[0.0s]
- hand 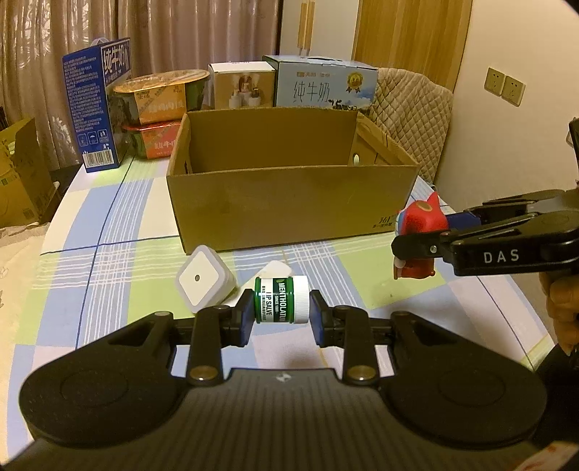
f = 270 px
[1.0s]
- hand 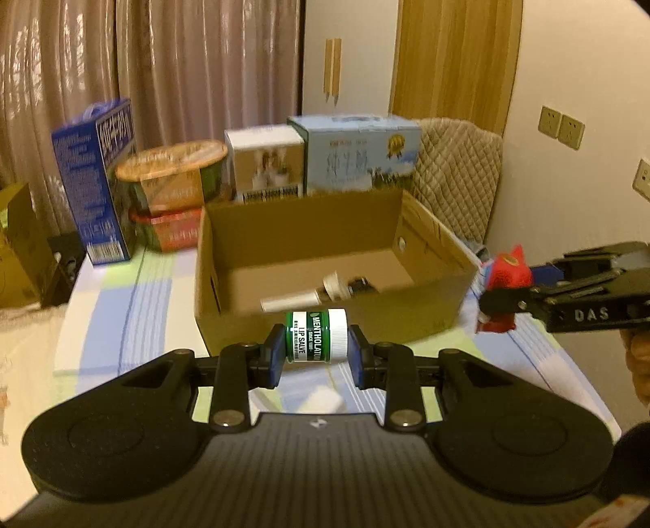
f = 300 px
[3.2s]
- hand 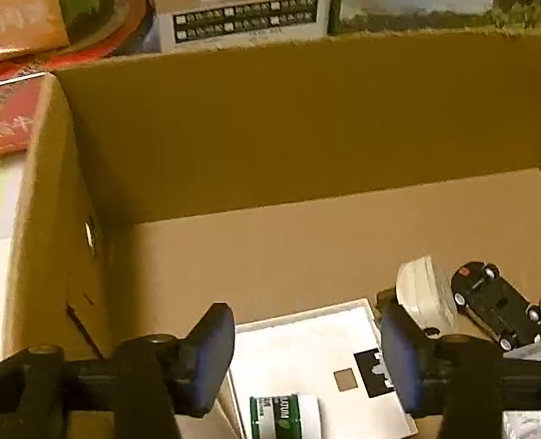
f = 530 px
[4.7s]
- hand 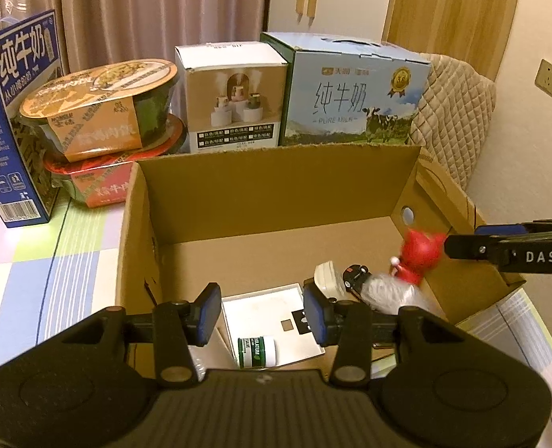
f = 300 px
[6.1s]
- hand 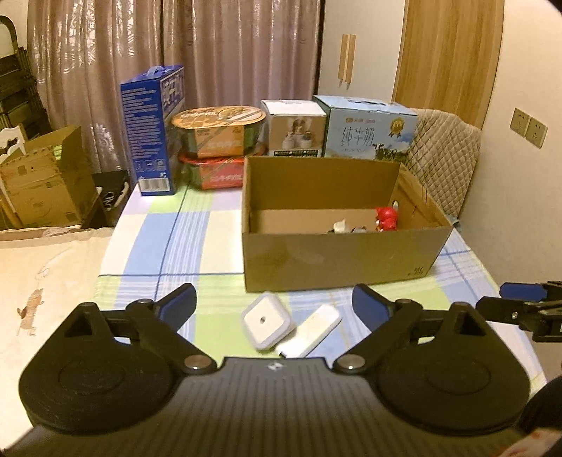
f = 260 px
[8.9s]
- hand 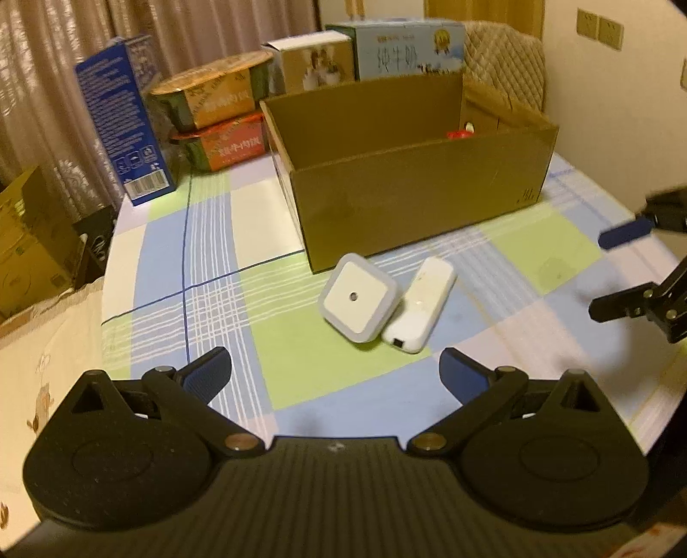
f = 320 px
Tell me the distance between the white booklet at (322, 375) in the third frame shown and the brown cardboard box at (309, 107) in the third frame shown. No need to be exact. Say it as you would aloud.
Fifteen centimetres
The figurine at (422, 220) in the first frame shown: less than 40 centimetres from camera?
Yes
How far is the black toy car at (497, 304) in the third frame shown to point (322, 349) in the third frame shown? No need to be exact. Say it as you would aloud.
Ten centimetres
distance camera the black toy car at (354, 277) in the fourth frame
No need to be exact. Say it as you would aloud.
Thirty-two centimetres
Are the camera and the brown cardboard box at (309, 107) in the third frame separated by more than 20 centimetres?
Yes
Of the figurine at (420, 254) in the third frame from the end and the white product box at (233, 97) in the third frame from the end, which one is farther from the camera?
The white product box
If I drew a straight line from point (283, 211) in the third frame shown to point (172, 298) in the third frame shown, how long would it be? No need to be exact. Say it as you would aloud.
Nine centimetres
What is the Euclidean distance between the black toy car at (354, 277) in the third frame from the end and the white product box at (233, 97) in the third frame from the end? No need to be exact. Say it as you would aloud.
Twenty-six centimetres
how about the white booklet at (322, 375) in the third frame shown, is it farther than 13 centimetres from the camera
Yes
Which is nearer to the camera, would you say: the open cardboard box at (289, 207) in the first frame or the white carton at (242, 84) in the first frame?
The open cardboard box
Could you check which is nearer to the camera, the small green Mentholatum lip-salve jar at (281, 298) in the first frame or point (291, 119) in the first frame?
The small green Mentholatum lip-salve jar at (281, 298) in the first frame
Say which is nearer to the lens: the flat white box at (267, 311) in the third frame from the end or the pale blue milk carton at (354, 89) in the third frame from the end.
The flat white box
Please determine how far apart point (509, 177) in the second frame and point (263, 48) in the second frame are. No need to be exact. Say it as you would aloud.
One hundred nineteen centimetres
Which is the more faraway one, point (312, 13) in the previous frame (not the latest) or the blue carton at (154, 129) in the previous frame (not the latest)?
Point (312, 13) in the previous frame (not the latest)
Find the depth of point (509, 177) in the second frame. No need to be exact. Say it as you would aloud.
Eighty-nine centimetres
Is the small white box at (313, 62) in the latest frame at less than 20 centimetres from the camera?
No
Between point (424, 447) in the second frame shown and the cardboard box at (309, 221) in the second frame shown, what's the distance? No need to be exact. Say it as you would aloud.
Forty-four centimetres
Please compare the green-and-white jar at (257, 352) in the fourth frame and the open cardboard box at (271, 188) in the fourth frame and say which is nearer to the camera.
The green-and-white jar
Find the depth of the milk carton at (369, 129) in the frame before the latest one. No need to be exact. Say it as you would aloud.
Fifty-nine centimetres
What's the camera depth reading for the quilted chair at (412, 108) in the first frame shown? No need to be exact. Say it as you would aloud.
Seventy-six centimetres
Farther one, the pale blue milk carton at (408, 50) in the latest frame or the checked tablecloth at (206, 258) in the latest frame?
The pale blue milk carton
